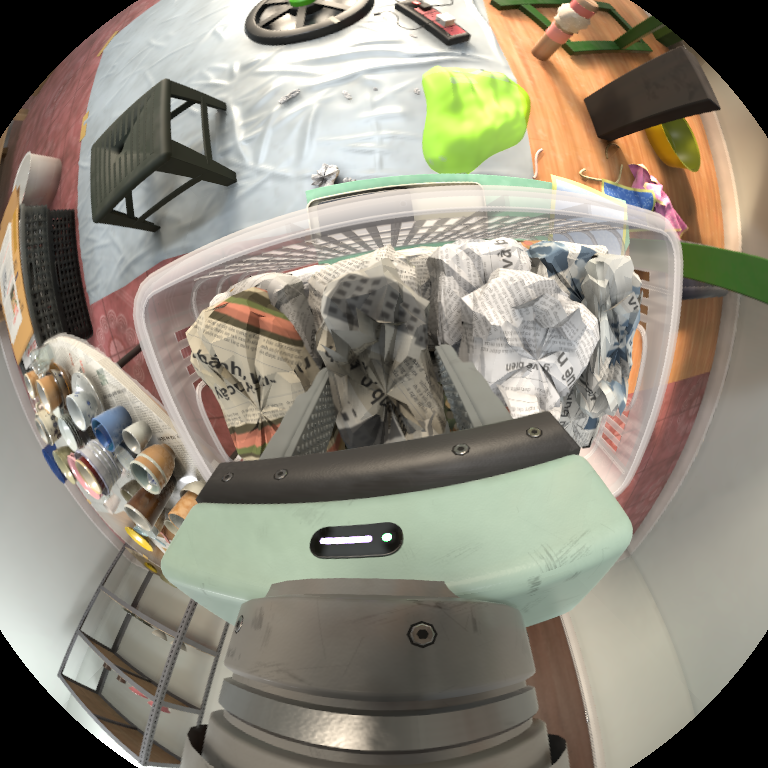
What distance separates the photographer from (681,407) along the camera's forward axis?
70.4 centimetres

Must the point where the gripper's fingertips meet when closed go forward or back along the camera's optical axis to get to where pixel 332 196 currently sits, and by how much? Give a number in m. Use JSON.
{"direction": "forward", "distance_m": 0.145}

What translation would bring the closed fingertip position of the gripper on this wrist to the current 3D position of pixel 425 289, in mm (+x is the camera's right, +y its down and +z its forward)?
(40, -87, 78)

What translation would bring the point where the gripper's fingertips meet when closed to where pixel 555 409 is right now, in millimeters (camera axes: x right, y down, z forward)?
(134, 28, 3)

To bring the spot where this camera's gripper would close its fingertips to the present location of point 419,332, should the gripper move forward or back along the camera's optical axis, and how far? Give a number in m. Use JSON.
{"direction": "back", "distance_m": 0.043}

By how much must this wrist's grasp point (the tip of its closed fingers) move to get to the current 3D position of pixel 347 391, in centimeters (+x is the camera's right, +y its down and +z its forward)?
(-2.3, 1.2, -2.7)

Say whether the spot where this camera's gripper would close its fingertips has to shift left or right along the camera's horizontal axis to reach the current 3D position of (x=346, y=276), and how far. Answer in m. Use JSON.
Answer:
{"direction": "left", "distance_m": 0.022}

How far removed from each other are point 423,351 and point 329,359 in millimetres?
52

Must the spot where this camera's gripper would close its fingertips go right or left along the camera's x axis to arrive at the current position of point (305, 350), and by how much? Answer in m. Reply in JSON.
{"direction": "left", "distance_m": 0.063}

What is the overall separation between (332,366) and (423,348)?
5.1cm

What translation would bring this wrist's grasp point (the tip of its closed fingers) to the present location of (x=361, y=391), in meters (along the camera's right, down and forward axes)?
(-0.015, 0.012, -0.031)

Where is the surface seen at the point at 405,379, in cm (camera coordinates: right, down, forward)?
(1.2, -0.3, 15.5)

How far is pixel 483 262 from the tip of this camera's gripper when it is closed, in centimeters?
11.4

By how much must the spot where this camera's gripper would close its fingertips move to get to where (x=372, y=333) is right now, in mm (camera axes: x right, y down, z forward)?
(-8, -16, -55)

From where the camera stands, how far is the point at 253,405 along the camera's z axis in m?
0.207

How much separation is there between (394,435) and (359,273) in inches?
3.84

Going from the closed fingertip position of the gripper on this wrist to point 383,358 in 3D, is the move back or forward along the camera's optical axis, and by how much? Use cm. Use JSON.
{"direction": "back", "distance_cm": 4.5}

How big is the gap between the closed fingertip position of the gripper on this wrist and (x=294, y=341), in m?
0.070

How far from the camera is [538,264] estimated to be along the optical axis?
0.664 ft

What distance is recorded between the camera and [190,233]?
1.685ft
